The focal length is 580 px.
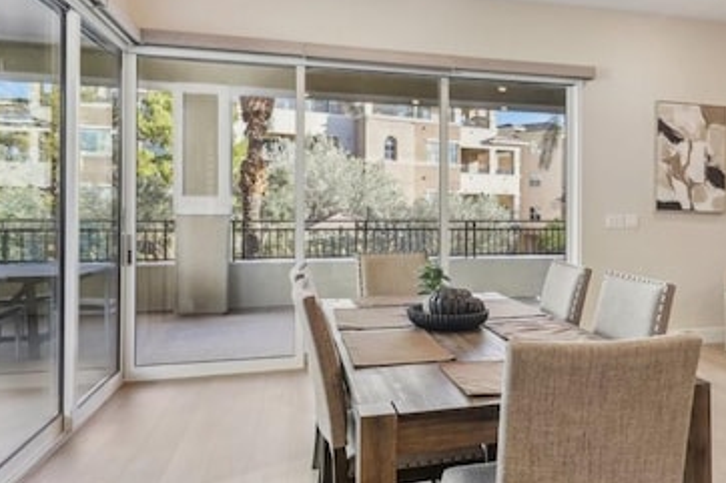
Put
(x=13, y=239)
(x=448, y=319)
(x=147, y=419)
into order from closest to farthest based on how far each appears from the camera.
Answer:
(x=448, y=319), (x=13, y=239), (x=147, y=419)

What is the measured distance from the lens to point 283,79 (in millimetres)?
4465

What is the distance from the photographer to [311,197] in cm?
458

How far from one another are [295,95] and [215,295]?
1681 mm

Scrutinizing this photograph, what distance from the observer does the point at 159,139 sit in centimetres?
443

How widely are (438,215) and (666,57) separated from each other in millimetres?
2482

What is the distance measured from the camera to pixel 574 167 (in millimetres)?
4717

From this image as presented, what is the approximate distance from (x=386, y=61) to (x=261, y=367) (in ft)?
8.03

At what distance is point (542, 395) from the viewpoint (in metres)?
1.22

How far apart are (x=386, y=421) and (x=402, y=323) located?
3.34ft

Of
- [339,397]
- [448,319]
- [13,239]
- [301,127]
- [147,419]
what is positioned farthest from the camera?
[301,127]

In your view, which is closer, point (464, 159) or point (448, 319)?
point (448, 319)

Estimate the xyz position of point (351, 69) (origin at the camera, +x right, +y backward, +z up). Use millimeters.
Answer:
(-63, -4451, 1321)

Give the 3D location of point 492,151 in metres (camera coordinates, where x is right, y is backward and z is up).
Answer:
(1.11, -4.81, 0.77)

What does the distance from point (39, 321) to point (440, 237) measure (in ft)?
8.79

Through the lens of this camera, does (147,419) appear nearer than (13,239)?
No

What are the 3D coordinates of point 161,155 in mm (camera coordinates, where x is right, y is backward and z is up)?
(-1403, -4442, 630)

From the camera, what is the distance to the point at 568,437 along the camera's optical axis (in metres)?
1.25

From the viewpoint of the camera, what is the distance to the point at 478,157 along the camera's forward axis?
4776 millimetres

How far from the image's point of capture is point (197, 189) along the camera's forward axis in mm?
4511

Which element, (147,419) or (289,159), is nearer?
(147,419)

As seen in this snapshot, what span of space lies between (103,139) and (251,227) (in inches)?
45.0

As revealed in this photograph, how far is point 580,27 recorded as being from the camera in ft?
15.1
